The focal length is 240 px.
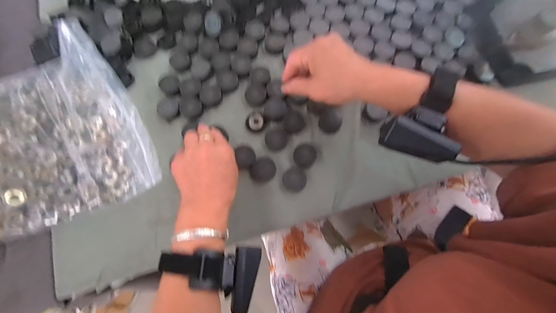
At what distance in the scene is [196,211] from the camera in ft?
0.83

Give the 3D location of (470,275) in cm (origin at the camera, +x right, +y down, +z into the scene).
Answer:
(16.4, 10.1, 20.4)

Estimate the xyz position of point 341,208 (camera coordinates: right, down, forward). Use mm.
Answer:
(89, 74, 336)

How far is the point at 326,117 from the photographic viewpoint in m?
0.36

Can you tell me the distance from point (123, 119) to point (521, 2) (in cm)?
64.8

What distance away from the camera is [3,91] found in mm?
353

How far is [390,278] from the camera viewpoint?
0.32m

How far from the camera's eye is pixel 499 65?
14.91 inches

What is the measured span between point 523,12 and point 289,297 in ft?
1.99

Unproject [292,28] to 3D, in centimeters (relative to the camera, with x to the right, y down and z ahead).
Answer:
(2.5, -21.4, 40.0)

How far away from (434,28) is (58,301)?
0.69 meters

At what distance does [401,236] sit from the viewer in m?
0.46

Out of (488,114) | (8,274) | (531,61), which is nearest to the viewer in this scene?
(488,114)

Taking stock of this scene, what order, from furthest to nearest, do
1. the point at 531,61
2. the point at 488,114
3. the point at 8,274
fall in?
the point at 531,61
the point at 8,274
the point at 488,114

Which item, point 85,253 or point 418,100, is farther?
point 85,253

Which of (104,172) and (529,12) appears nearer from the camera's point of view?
(104,172)

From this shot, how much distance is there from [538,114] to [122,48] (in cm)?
53.9

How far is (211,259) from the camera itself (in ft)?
0.78

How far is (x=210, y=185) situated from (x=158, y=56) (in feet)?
0.89

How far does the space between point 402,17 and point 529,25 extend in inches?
7.15

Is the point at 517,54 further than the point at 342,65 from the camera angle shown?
Yes

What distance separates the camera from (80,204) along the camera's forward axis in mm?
316

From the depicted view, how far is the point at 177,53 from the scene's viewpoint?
388 mm
